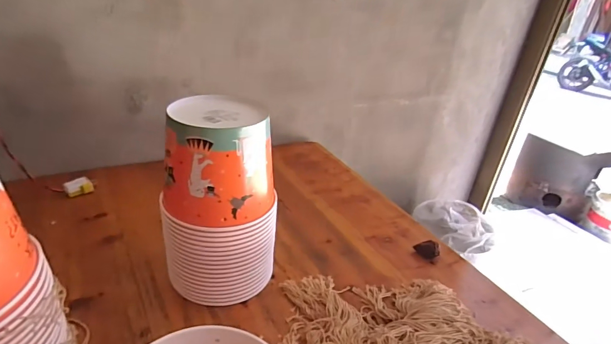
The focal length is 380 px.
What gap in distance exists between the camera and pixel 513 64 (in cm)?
135.3

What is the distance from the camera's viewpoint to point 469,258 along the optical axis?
1230 millimetres

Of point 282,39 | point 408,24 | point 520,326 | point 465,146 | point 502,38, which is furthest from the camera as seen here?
point 465,146

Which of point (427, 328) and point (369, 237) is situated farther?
point (369, 237)

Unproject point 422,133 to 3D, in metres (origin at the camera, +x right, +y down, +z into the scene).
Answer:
(0.415, -0.138, 1.348)

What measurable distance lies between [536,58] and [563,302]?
2.921 ft

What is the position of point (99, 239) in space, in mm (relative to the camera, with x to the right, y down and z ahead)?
(-349, 115, 642)

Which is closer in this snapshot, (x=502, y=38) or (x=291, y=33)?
(x=291, y=33)

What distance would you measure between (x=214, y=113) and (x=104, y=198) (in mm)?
387

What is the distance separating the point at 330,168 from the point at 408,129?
1.666 feet

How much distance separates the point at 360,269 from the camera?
64.8 cm

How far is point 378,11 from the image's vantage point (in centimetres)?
102.4

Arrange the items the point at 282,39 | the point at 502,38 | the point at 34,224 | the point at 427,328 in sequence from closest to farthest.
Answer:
the point at 427,328 → the point at 34,224 → the point at 282,39 → the point at 502,38

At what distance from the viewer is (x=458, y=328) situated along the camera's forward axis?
0.508 m

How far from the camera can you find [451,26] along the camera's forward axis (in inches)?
45.64

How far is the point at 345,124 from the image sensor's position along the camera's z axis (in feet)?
3.826

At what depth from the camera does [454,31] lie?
116.4cm

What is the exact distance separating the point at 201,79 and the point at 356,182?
0.428 metres

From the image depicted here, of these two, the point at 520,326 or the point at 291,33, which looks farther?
the point at 291,33

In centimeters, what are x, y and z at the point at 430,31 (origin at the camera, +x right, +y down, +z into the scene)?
(37.6, -42.3, 114.0)

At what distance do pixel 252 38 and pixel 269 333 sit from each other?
0.639 meters

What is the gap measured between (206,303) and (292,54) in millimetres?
634

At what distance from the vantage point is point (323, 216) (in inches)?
29.90
